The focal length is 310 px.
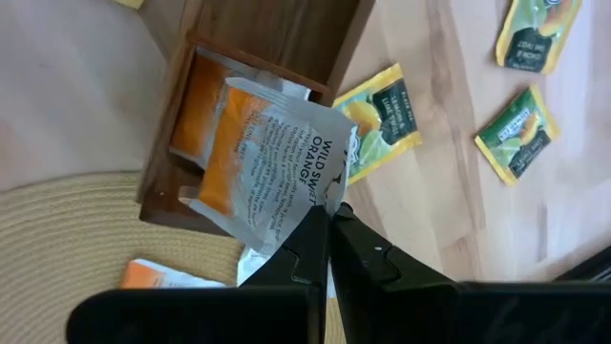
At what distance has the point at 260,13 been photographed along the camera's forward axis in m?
0.173

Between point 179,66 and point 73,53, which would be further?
point 73,53

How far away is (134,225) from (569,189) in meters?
0.410

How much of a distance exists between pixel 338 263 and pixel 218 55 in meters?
0.107

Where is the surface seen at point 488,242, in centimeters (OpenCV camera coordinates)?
(19.0, 7.4, 31.8)

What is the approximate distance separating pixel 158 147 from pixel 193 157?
0.019m

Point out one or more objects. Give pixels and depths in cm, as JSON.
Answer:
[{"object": "sachet", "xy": [268, 154], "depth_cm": 11.7}]

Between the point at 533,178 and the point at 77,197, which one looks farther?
the point at 533,178

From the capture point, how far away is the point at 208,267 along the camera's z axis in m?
0.233

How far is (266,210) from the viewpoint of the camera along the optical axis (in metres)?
0.119

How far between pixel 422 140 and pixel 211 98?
0.168m

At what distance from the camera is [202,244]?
8.83 inches

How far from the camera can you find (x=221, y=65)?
14.5cm

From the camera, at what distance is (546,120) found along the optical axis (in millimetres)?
272

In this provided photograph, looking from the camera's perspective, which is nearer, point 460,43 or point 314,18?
point 314,18

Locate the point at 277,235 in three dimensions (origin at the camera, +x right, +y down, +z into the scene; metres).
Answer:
(-0.010, 0.024, 0.118)

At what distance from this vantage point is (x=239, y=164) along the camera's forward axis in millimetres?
125

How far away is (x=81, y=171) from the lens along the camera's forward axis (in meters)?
0.183
